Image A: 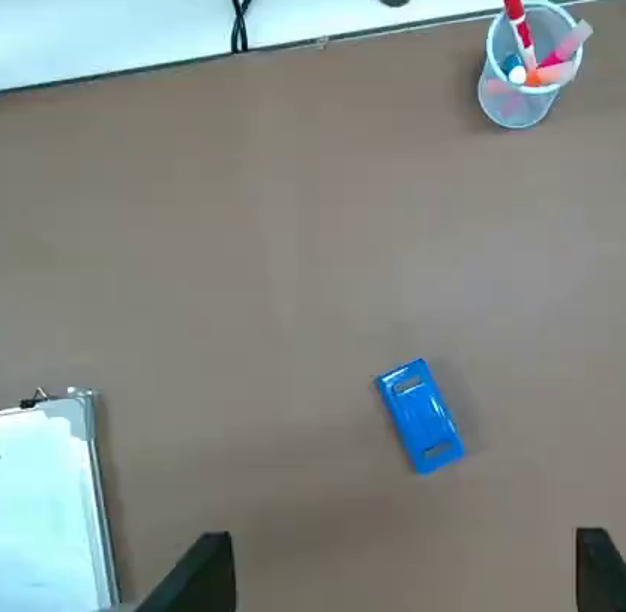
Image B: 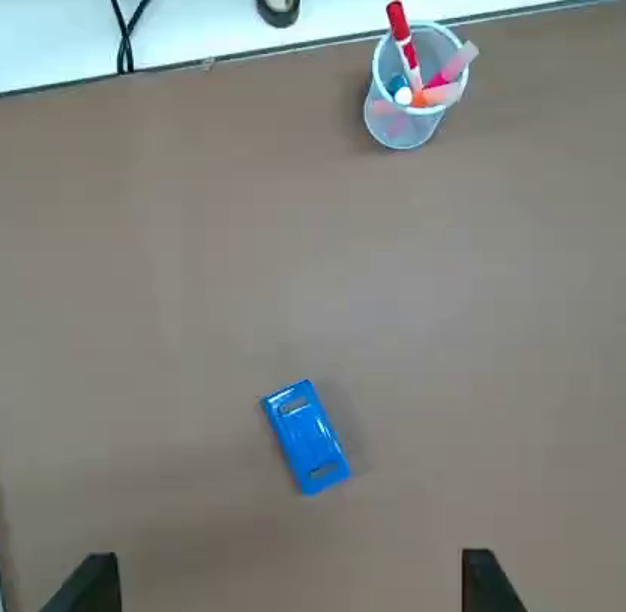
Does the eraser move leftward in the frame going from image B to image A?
No.
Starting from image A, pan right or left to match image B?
Right.
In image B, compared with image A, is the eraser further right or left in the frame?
Left.
